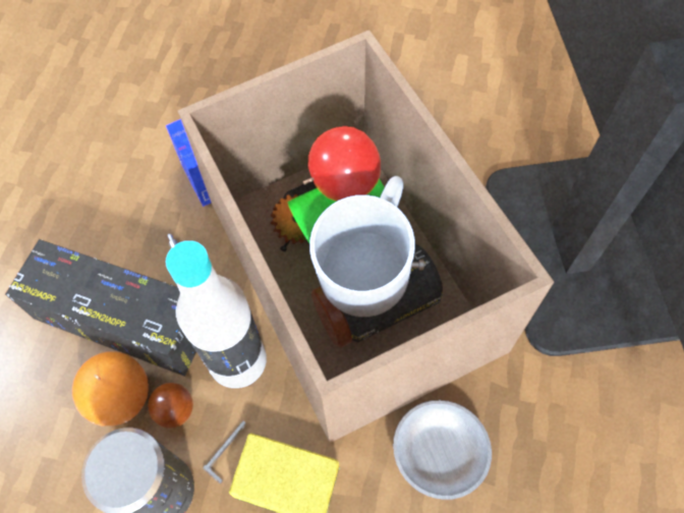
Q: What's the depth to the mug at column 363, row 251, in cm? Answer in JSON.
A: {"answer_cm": 64.0}
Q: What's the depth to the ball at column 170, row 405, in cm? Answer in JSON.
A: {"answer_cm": 62.5}
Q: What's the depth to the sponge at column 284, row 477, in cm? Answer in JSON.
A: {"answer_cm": 60.6}
